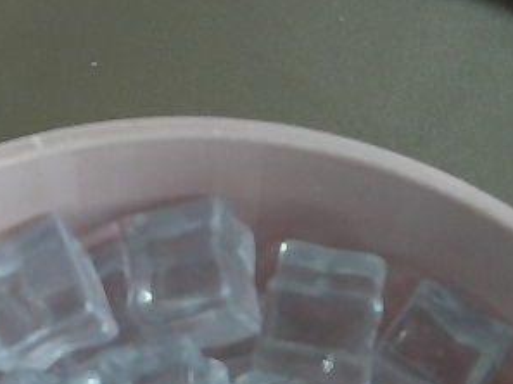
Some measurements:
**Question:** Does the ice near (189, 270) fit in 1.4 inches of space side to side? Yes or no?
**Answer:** Yes

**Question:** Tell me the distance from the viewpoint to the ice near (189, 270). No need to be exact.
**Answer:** 15 centimeters

